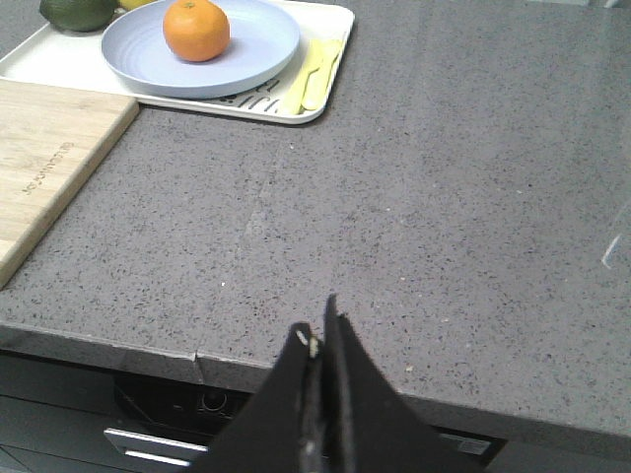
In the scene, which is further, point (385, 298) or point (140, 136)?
point (140, 136)

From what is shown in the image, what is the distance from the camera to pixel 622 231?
0.399m

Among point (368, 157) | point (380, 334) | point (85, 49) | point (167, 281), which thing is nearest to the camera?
point (380, 334)

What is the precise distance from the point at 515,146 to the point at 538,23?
28.3 centimetres

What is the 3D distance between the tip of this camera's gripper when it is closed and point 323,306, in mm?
233

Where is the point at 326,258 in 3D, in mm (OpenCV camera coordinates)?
(11, 26, 377)

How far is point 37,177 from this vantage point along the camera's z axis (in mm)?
422

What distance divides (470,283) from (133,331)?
0.244 metres

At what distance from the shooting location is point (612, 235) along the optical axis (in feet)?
1.300

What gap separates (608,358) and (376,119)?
0.972 feet

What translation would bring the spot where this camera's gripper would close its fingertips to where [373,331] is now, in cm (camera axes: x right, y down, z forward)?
(3.9, 4.1, 21.8)

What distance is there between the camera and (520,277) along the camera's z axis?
36.6 centimetres

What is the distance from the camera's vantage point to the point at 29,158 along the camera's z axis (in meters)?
0.440

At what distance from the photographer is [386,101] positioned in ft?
1.724

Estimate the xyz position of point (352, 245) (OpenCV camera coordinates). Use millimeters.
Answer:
(32, 17, 386)

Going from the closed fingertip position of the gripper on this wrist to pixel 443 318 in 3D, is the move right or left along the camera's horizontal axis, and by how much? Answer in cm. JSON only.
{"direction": "right", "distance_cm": 8.9}

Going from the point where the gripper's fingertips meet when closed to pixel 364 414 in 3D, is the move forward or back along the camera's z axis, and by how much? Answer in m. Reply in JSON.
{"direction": "back", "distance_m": 0.042}

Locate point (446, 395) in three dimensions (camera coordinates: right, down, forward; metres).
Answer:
(0.083, 0.106, 0.304)

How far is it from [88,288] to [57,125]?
0.197 meters

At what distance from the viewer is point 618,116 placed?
0.509 m

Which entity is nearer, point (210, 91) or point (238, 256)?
point (238, 256)

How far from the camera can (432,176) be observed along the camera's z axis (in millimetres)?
442

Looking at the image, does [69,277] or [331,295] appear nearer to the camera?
[331,295]

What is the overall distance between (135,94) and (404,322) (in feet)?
1.189

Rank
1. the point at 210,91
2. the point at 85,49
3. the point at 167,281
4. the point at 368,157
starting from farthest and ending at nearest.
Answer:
the point at 85,49 → the point at 210,91 → the point at 368,157 → the point at 167,281

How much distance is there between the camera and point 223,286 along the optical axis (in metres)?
0.361

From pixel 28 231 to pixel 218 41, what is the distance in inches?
11.46
